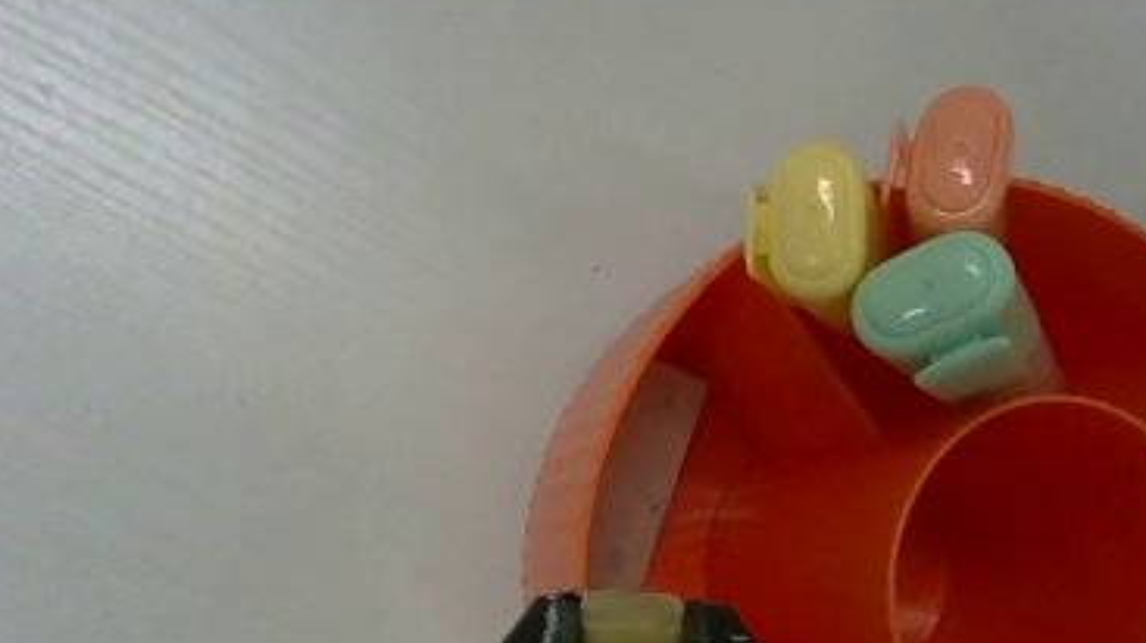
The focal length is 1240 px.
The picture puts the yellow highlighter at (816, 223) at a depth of 17.8 centimeters.
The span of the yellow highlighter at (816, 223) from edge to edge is 2.2 centimeters.
